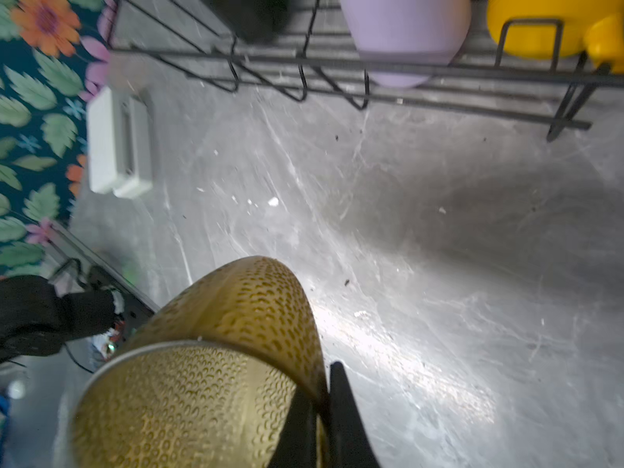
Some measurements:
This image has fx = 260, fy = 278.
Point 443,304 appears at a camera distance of 21.3 cm.
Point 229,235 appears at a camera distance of 33.4 cm.
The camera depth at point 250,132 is 32.5 cm.
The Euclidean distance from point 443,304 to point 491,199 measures 8.7 cm.
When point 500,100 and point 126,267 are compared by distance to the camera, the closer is point 500,100.
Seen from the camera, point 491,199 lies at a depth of 19.9 cm.
